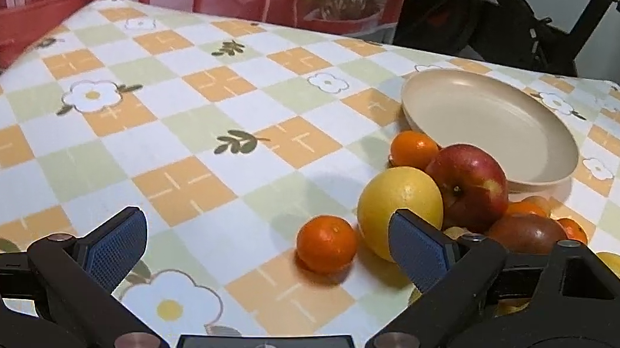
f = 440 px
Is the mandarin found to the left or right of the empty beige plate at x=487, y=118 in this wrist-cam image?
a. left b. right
a. left
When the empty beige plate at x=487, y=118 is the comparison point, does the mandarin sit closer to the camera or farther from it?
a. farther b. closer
b. closer
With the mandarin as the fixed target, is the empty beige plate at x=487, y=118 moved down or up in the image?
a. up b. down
b. down
